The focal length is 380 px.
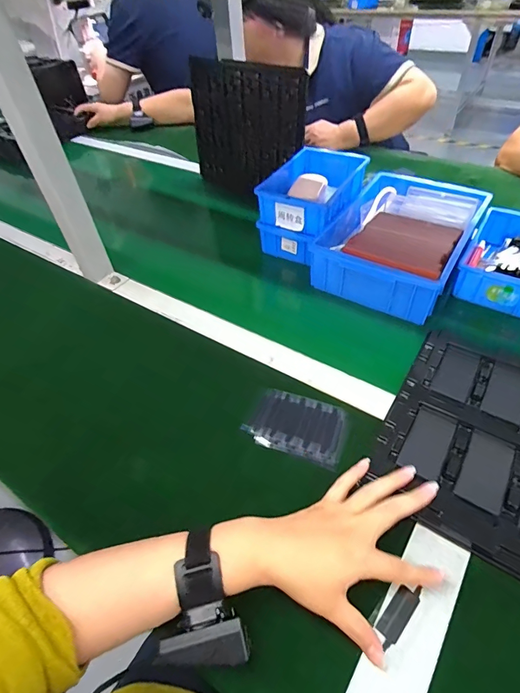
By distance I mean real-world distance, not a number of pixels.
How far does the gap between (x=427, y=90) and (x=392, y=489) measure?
979mm

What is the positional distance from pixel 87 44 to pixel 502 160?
5.490 feet

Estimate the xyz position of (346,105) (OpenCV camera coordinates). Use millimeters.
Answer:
(232, -646, 1015)

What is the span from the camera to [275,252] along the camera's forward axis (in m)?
0.697

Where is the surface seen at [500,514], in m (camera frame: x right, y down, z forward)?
(0.236, 0.164, 0.371)

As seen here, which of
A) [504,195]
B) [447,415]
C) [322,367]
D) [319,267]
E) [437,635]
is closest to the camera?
[437,635]

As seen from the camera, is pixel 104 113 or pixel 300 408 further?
pixel 104 113

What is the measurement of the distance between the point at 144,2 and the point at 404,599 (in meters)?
1.796

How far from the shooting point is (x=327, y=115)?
41.40 inches

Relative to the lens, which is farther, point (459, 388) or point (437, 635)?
point (459, 388)

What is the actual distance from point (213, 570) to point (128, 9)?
1.692m

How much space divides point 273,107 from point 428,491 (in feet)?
2.383

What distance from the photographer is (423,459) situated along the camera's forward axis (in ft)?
1.352

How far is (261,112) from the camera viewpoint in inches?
30.03

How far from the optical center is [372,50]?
36.21 inches

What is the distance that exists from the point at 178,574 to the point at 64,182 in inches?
21.58

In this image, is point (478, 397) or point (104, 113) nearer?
point (478, 397)

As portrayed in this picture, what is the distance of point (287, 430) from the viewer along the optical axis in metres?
0.454

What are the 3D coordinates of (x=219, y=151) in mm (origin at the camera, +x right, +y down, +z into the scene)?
(-96, -461, 894)

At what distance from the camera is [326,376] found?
0.517 meters

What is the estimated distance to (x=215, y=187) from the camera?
960mm

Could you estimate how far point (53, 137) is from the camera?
1.732 feet

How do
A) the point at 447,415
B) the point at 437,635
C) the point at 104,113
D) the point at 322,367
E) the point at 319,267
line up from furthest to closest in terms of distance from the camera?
the point at 104,113 → the point at 319,267 → the point at 322,367 → the point at 447,415 → the point at 437,635
